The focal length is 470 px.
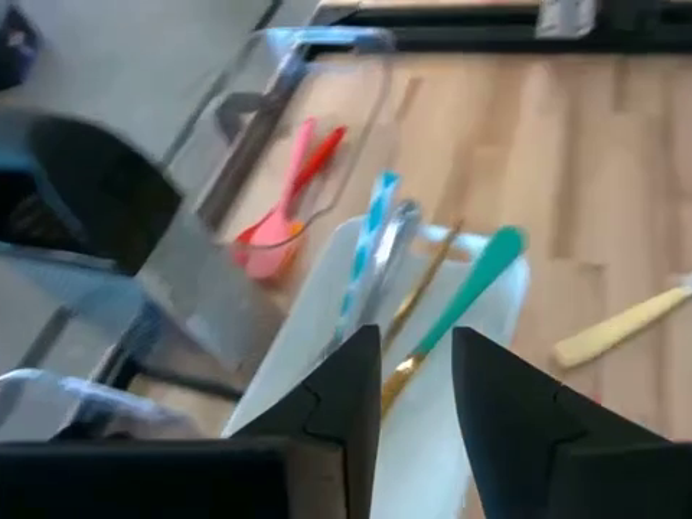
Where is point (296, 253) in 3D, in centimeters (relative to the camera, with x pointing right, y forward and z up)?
(-4.5, 43.8, 0.6)

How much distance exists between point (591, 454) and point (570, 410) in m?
0.016

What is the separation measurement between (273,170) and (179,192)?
27.0 cm

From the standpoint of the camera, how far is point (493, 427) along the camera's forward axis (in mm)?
77

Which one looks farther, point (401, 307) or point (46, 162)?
point (401, 307)

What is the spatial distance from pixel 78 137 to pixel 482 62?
0.462 metres

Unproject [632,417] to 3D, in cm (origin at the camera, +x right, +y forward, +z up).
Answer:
(18.9, 29.4, -10.4)

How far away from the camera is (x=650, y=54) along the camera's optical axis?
0.474 metres

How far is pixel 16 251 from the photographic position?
250 millimetres

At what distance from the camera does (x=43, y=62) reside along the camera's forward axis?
106.35 inches

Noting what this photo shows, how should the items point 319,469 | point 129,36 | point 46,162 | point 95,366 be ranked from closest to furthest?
point 319,469 < point 46,162 < point 95,366 < point 129,36

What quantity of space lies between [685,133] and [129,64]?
8.783ft

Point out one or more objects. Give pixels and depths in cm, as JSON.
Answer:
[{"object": "teal spoon", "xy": [477, 281], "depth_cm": 29.2}]

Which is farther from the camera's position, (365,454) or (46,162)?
(46,162)

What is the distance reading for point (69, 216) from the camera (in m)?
0.202

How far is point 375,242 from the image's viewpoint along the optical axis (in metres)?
0.322

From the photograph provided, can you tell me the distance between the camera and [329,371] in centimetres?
8.0

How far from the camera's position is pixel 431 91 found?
523 mm
